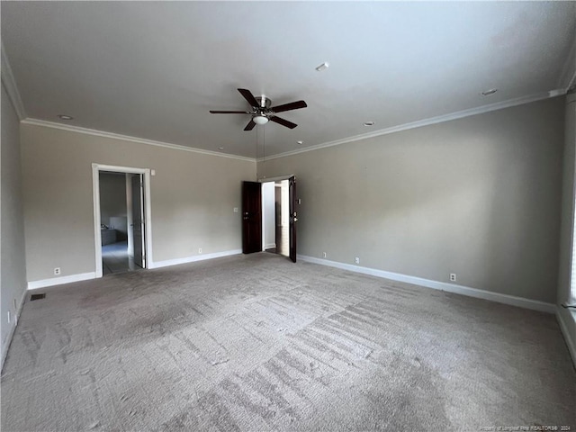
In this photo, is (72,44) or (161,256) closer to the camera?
(72,44)

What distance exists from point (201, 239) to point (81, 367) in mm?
4103

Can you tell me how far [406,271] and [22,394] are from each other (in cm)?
468

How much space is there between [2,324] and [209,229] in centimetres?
411

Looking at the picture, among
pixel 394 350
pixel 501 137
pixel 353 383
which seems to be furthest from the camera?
pixel 501 137

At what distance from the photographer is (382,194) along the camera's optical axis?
454 cm

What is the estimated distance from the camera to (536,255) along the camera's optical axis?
312 cm

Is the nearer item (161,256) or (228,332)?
(228,332)

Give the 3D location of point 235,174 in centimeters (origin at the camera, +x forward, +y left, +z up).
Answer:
(664, 143, 113)

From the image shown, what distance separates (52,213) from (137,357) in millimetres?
3462

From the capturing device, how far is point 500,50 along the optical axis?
2.15 m

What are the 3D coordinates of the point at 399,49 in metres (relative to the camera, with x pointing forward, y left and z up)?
(2.14, -0.97, 1.46)

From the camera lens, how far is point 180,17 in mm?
1767

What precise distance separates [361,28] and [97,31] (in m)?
2.03

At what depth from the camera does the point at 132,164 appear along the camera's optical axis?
494 centimetres

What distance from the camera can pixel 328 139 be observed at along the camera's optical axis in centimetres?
502

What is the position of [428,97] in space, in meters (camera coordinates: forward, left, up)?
(3.12, -1.79, 1.50)

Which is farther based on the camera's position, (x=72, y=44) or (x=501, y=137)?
(x=501, y=137)

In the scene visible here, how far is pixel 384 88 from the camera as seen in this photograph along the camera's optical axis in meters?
2.88

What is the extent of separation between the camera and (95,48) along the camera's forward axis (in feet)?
6.84

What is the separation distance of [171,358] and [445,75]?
3841 mm

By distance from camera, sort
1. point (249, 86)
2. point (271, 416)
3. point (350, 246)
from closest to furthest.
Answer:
point (271, 416) → point (249, 86) → point (350, 246)

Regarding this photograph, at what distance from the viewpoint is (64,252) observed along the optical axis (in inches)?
165
